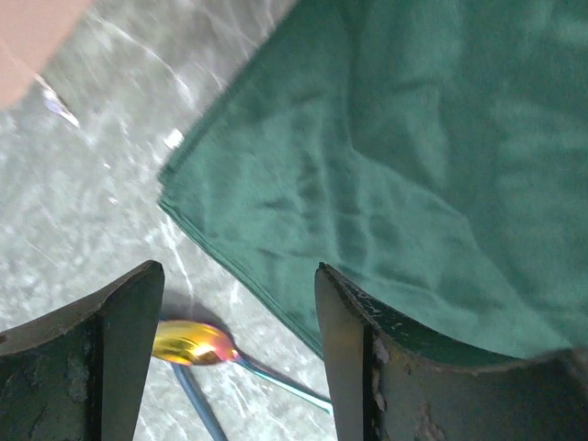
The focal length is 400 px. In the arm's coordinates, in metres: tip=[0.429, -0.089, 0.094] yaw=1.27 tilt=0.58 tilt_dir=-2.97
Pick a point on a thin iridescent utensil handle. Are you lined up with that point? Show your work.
Thin iridescent utensil handle: pixel (290, 386)
Going straight down, the gripper lands at: (284, 203)
Error right in the image: about 0.009 m
Error up in the image: about -0.134 m
Image right, in the arm's axes = (cos(yaw), sin(yaw)) = (cos(1.27), sin(1.27)) = (0.296, 0.955)
Image up, in the arm's axes = (-sin(yaw), cos(yaw)) = (-0.955, 0.296)
Move = error right * image right + error up * image up = 0.009 * (0.296, 0.955) + (-0.134) * (-0.955, 0.296) = (0.131, -0.031) m
Target = tip + move = (0.429, -0.089) + (0.131, -0.031) = (0.560, -0.120) m
Length of the move = sqrt(0.131^2 + (-0.031)^2) = 0.135 m
Lined up (within 0.02 m)? 0.135 >= 0.02, so no
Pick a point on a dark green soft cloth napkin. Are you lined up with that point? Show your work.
Dark green soft cloth napkin: pixel (412, 152)
Going straight down, the gripper lands at: (284, 203)
Error right in the image: about 0.063 m
Error up in the image: about 0.034 m
Image right, in the arm's axes = (cos(yaw), sin(yaw)) = (cos(1.27), sin(1.27)) = (0.296, 0.955)
Image up, in the arm's axes = (-sin(yaw), cos(yaw)) = (-0.955, 0.296)
Move = error right * image right + error up * image up = 0.063 * (0.296, 0.955) + 0.034 * (-0.955, 0.296) = (-0.014, 0.070) m
Target = tip + move = (0.429, -0.089) + (-0.014, 0.070) = (0.415, -0.019) m
Length of the move = sqrt((-0.014)^2 + 0.070^2) = 0.071 m
Lined up (within 0.02 m)? 0.071 >= 0.02, so no
